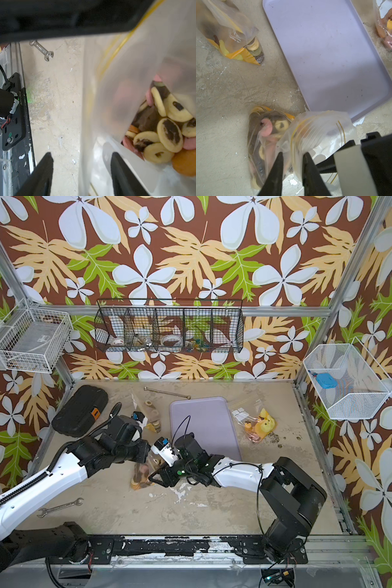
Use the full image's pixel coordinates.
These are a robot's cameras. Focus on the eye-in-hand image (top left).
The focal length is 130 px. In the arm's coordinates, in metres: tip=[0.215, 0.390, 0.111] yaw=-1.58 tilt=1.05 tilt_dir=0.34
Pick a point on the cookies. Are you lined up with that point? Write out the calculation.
Cookies: pixel (170, 130)
Where the gripper would land if it went straight down: (120, 160)
Gap right in the image ≈ 0.063 m
Gap up in the image ≈ 0.024 m
Image right, in the arm's axes = (cos(yaw), sin(yaw)) = (cos(-1.58), sin(-1.58)) = (-0.009, -1.000)
Image up, in the arm's axes = (-sin(yaw), cos(yaw)) = (1.000, -0.009)
Move = gap right * image right + gap up * image up = 0.063 * (-0.009, -1.000) + 0.024 * (1.000, -0.009) = (0.023, -0.063) m
New position = tip + move = (0.215, 0.390) + (0.023, -0.063) = (0.238, 0.327) m
Length of the move = sqrt(0.023^2 + (-0.063)^2) = 0.067 m
Lined up (within 0.02 m)? 0.067 >= 0.02, so no
